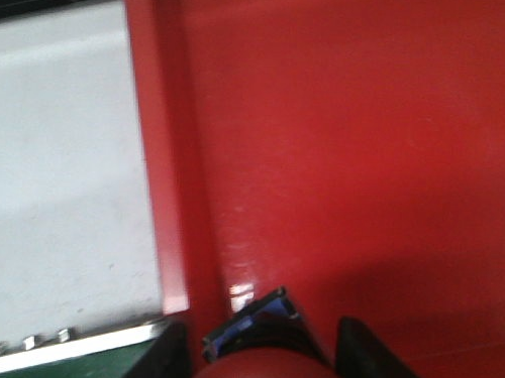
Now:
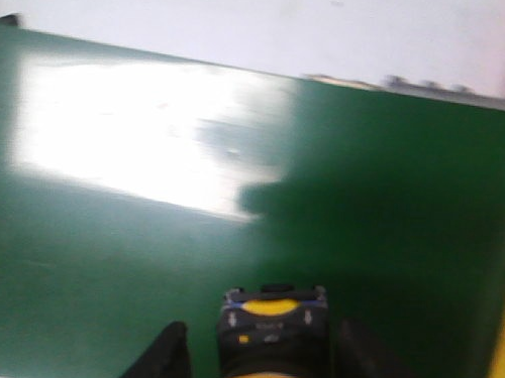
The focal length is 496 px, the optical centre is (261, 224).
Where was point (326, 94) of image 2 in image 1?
out of view
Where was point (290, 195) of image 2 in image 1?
out of view
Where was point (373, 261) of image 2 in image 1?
out of view
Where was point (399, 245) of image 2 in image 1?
out of view
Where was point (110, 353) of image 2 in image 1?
out of view
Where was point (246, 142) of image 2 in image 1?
out of view
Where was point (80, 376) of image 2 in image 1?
out of view
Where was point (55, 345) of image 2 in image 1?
out of view
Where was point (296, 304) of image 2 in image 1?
moved
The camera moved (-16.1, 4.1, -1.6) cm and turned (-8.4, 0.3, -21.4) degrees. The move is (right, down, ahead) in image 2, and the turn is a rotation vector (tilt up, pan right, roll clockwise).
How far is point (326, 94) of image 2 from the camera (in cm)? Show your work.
Match in image 1: out of view, so can't triangulate
Depth by eye ~ 20.4 cm
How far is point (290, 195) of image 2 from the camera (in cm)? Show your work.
Match in image 1: out of view, so can't triangulate
Depth by eye ~ 20.8 cm
